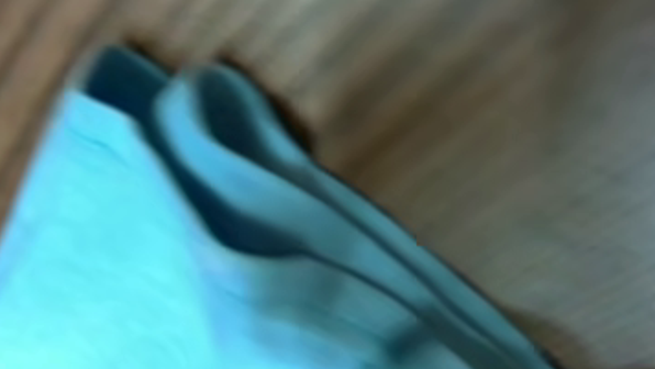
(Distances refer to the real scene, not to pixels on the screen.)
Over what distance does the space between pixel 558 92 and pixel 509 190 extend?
0.017 m

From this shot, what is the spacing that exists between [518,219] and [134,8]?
0.073 m

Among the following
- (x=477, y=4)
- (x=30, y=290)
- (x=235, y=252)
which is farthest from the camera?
(x=30, y=290)

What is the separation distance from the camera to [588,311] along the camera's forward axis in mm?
106

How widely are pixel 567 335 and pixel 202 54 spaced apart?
8.2 centimetres

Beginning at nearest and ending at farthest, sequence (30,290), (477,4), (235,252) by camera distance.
(477,4) → (235,252) → (30,290)

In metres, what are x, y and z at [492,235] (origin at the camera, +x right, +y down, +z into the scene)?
(0.028, 0.009, 0.103)

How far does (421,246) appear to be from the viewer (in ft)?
0.352

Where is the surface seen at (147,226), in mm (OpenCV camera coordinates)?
(-35, 8, 115)

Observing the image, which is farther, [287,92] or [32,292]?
[32,292]

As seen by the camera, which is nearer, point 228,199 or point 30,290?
point 228,199

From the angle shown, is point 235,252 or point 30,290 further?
point 30,290

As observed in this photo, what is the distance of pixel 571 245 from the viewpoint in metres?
0.101

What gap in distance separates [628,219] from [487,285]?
0.026 metres

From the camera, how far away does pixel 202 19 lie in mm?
97

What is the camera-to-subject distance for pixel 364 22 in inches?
3.59

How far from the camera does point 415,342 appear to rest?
0.369 ft

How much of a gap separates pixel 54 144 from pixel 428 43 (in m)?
0.075

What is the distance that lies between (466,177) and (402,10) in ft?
0.095

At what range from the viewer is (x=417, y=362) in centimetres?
11.5

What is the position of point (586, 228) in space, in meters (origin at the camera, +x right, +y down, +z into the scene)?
(0.042, 0.007, 0.099)

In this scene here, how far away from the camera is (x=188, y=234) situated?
0.111 m

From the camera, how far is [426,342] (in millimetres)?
112
